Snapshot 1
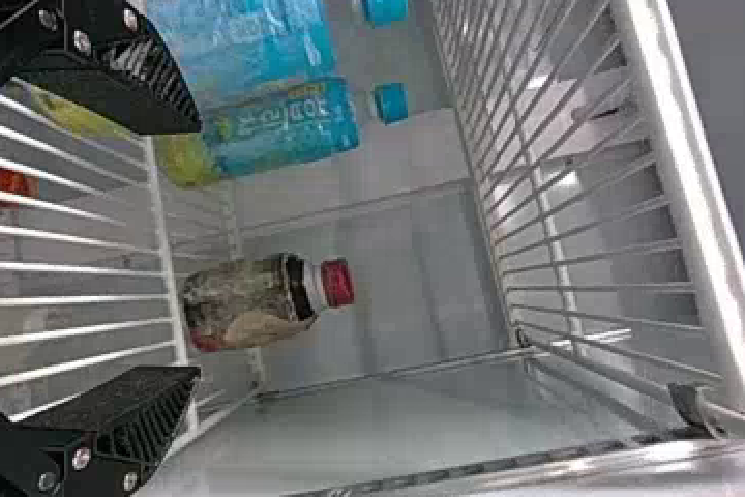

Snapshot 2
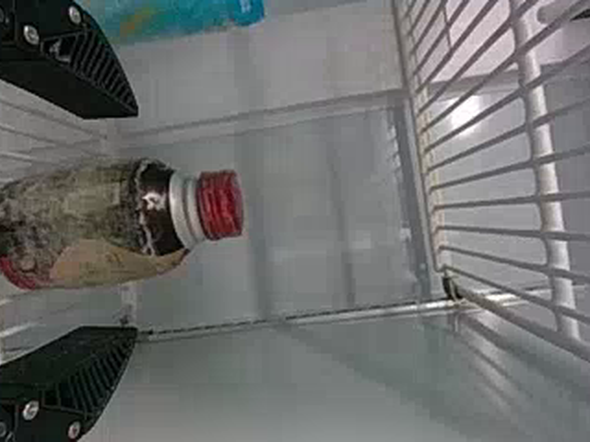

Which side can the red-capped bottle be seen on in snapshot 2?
left

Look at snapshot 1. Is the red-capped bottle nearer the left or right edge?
left

